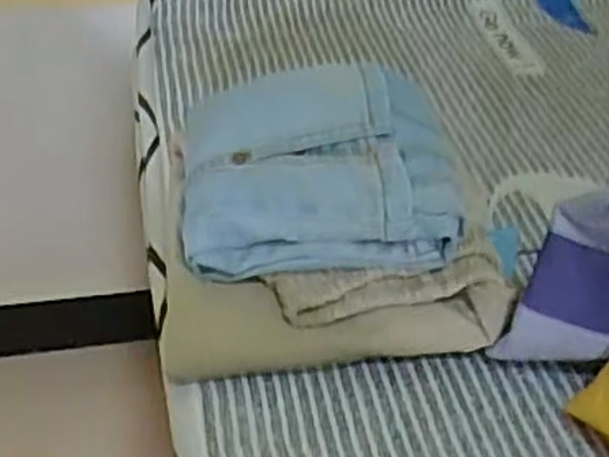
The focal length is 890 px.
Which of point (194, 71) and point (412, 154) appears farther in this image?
point (194, 71)

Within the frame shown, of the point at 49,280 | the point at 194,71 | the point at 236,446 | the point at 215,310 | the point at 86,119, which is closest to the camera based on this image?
the point at 236,446

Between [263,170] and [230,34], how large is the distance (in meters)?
0.29

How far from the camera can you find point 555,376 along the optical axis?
48.7 cm

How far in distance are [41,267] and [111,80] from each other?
0.26 meters

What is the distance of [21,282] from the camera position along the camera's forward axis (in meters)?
0.97

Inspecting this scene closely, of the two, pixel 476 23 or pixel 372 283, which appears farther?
pixel 476 23

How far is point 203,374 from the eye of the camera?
1.527 ft

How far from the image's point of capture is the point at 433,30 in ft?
2.47

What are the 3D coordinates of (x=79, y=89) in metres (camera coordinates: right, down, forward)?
(-0.205, -0.128, 0.811)

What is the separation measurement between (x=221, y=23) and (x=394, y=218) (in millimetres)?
344

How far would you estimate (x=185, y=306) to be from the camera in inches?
19.05

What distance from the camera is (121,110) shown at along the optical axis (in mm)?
836

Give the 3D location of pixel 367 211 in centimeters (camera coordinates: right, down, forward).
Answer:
(3.4, -0.9, 48.0)

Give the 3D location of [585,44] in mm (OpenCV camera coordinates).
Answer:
(242, -159, 756)

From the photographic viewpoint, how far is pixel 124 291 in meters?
1.00

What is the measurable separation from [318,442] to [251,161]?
0.16 meters

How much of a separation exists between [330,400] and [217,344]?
0.07 meters

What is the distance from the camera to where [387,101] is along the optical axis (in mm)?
520

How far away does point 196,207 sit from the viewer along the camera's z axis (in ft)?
1.63

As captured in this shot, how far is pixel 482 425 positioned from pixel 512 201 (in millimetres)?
198

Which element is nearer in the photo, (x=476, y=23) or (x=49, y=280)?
(x=476, y=23)

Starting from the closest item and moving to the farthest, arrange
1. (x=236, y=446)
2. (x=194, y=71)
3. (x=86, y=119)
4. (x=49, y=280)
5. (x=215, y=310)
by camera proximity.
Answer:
(x=236, y=446), (x=215, y=310), (x=194, y=71), (x=86, y=119), (x=49, y=280)
